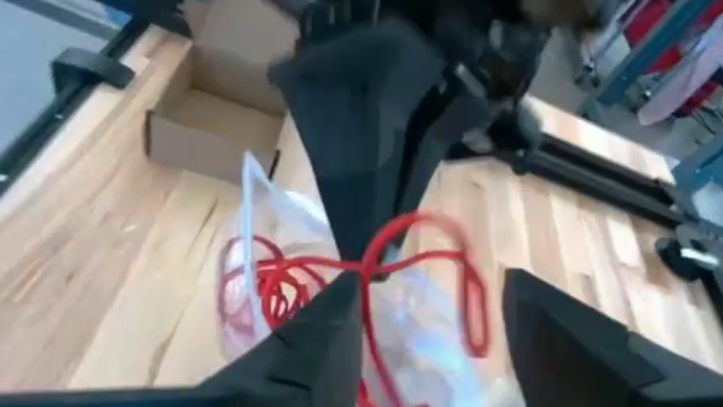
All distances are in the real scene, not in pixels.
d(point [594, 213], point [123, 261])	53.3 cm
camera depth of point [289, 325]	7.6 cm
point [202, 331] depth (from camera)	33.3 cm
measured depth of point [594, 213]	59.6 cm
